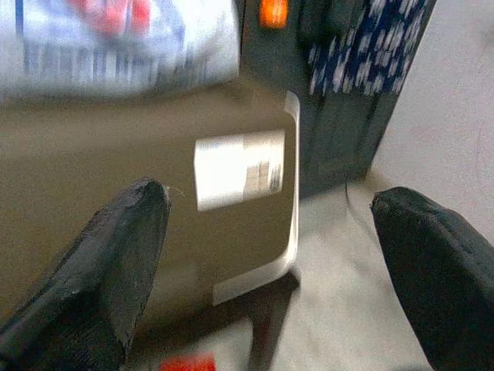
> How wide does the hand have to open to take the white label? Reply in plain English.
A gripper closing on the white label needs an opening of about 67 mm.
